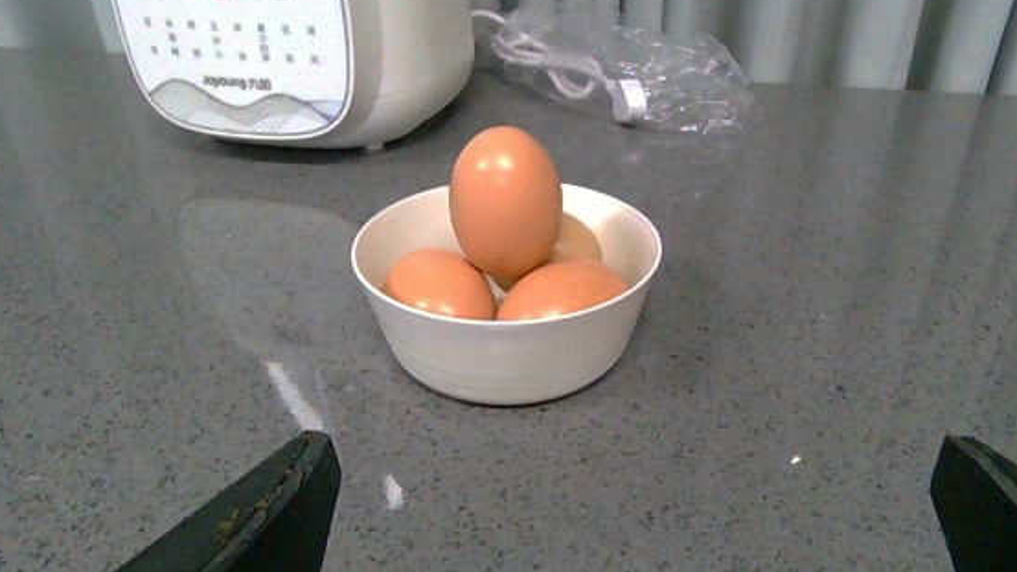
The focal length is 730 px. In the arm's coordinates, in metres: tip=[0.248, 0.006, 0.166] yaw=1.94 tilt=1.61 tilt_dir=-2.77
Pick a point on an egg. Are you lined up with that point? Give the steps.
Egg: at (506, 201)
Going straight down, the gripper lands: below the picture
Gap right in the picture ≈ -0.031 m
Gap up in the picture ≈ 0.171 m
Picture right, in the arm's axes = (cos(yaw), sin(yaw)) = (cos(1.94), sin(1.94)) = (-0.361, 0.933)
Picture up, in the arm's axes = (-sin(yaw), cos(yaw)) = (-0.933, -0.361)
Move = gap right × picture right + gap up × picture up = -0.031 × (-0.361, 0.933) + 0.171 × (-0.933, -0.361) = (-0.148, -0.091) m
New position = tip + move = (0.248, 0.006) + (-0.148, -0.091) = (0.100, -0.085) m
Distance to move = √((-0.148)² + (-0.091)²) = 0.174 m
Lined up (within 0.02 m)? 0.174 ≥ 0.02, so no
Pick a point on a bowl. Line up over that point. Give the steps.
Bowl: at (510, 357)
Going straight down, the gripper lands: below the picture
Gap right in the picture ≈ -0.028 m
Gap up in the picture ≈ 0.132 m
Picture right, in the arm's axes = (cos(yaw), sin(yaw)) = (cos(1.94), sin(1.94)) = (-0.361, 0.933)
Picture up, in the arm's axes = (-sin(yaw), cos(yaw)) = (-0.933, -0.361)
Move = gap right × picture right + gap up × picture up = -0.028 × (-0.361, 0.933) + 0.132 × (-0.933, -0.361) = (-0.113, -0.074) m
New position = tip + move = (0.248, 0.006) + (-0.113, -0.074) = (0.135, -0.068) m
Distance to move = √((-0.113)² + (-0.074)²) = 0.135 m
Lined up before moving (within 0.02 m)? 0.135 ≥ 0.02, so no
